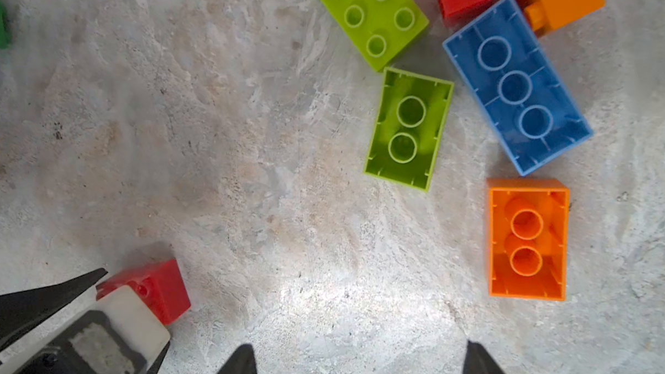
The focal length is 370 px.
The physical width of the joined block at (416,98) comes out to 31 mm.
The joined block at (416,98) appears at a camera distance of 166 mm.
